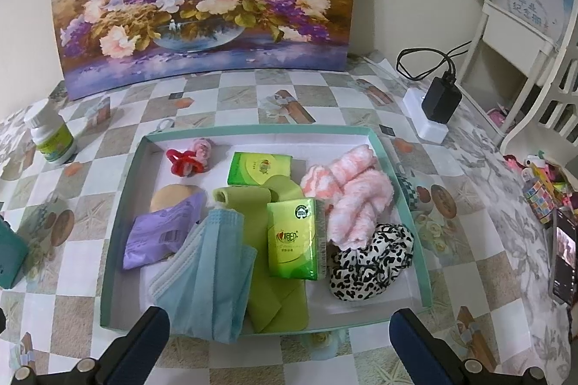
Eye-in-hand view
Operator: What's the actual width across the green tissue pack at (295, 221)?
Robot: around 0.049 metres
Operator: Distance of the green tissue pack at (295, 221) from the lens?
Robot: around 0.206 metres
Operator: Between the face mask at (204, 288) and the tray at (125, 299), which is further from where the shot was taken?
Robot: the tray
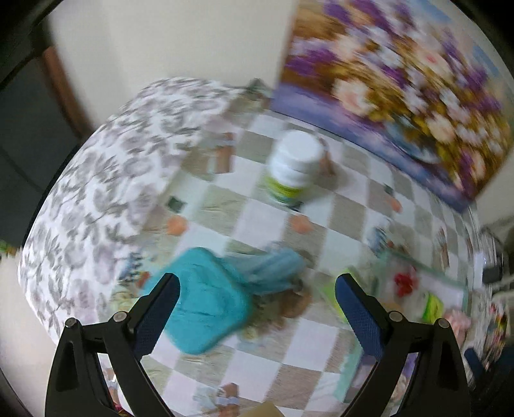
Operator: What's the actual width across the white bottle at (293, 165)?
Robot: around 0.059 metres
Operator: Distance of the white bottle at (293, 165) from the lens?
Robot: around 0.205 metres
